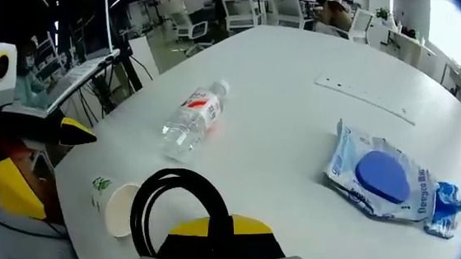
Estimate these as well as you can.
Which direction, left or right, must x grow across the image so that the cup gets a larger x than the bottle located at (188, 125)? left
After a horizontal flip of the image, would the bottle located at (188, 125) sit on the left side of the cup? yes
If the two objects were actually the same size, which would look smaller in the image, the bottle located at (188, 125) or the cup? the bottle
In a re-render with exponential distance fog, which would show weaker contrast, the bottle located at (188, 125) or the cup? the bottle
